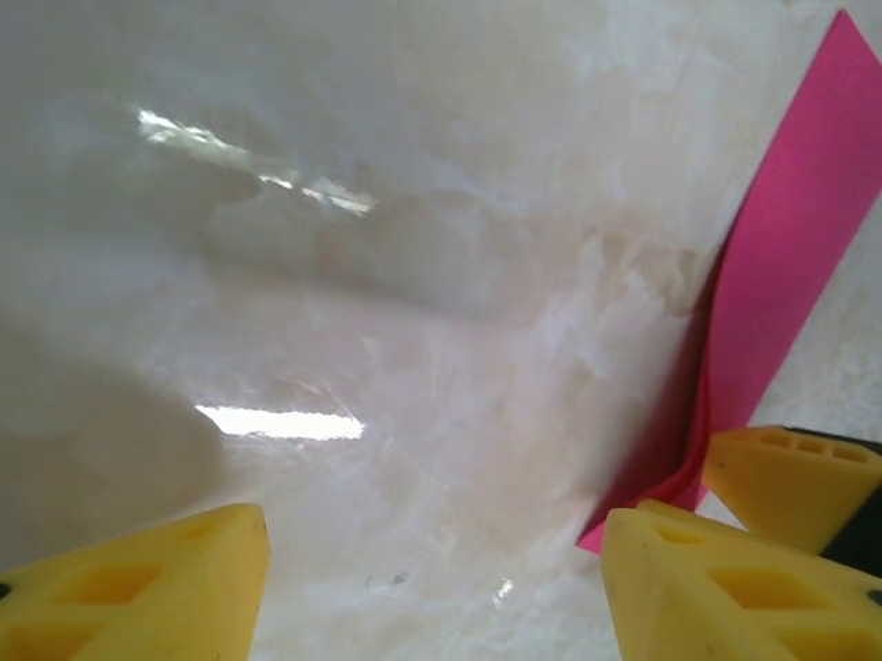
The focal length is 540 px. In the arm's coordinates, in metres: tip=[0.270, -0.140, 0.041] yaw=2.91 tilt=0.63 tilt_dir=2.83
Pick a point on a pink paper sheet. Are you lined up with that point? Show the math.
Pink paper sheet: pixel (816, 186)
Spot straight below the gripper: (351, 439)
Offset right in the image ≈ 0.181 m
Offset up in the image ≈ 0.030 m
Image right, in the arm's axes = (cos(yaw), sin(yaw)) = (cos(2.91), sin(2.91)) = (-0.973, 0.230)
Image up, in the arm's axes = (-sin(yaw), cos(yaw)) = (-0.230, -0.973)
Move = offset right × image right + offset up × image up = 0.181 × (-0.973, 0.230) + 0.030 × (-0.230, -0.973) = (-0.183, 0.012) m
Goal = tip + move = (0.270, -0.140) + (-0.183, 0.012) = (0.087, -0.128) m
Length of the move = √((-0.183)² + 0.012²) = 0.183 m
Lined up (within 0.02 m)? 0.183 ≥ 0.02, so no
